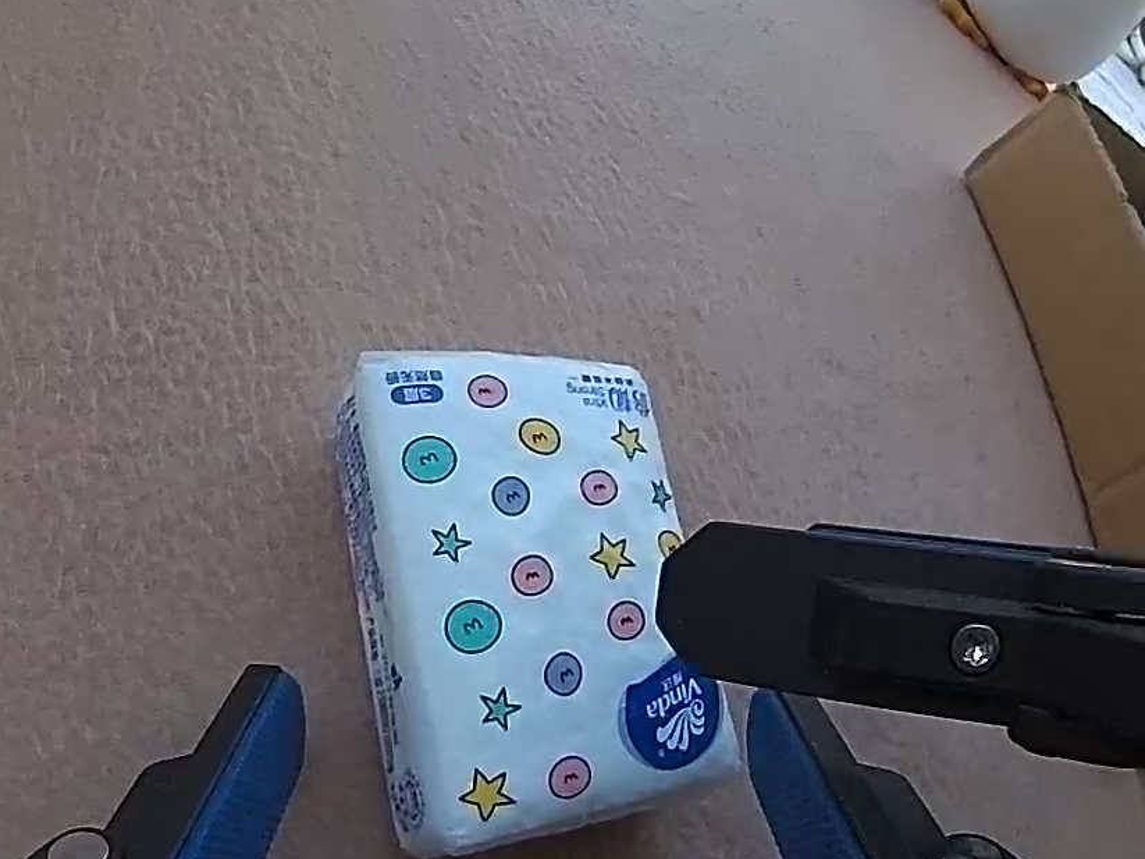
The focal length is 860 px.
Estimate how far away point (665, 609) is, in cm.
10.3
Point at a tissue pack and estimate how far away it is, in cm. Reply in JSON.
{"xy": [522, 606], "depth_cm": 12.3}
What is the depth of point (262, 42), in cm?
18.4
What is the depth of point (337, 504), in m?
0.147
